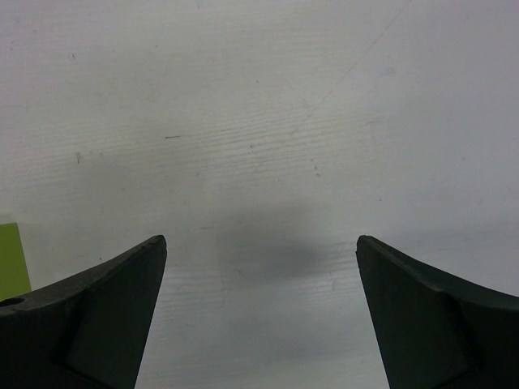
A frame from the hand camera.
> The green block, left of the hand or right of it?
The lateral correction needed for the green block is to the left.
